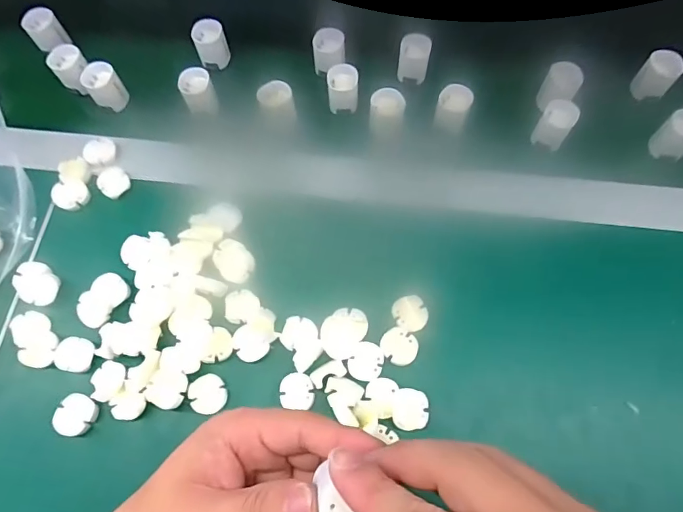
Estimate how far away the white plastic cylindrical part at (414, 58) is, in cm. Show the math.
Edges: (424, 34), (416, 84)
Actual size ≈ 4.8 cm
Size in the image = √((424 − 416)² + (84 − 34)²) = 51 px
Focal length ≈ 460 px
Distance = focal length × actual size / size in the image = 460 × 4.8 / 51 = 43.3 cm
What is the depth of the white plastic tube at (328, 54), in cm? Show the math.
Edges: (324, 27), (324, 74)
Actual size ≈ 4.5 cm
Size in the image = 74 − 27 = 47 px
Distance = focal length × actual size / size in the image = 460 × 4.5 / 47 = 44.0 cm
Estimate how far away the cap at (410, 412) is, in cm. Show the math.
Edges: (409, 388), (409, 431)
Actual size ≈ 3.0 cm
Size in the image = 431 − 388 = 43 px
Distance = focal length × actual size / size in the image = 460 × 3.0 / 43 = 32.1 cm
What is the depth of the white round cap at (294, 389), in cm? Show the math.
Edges: (296, 372), (296, 409)
Actual size ≈ 2.7 cm
Size in the image = 409 − 372 = 37 px
Distance = focal length × actual size / size in the image = 460 × 2.7 / 37 = 33.6 cm
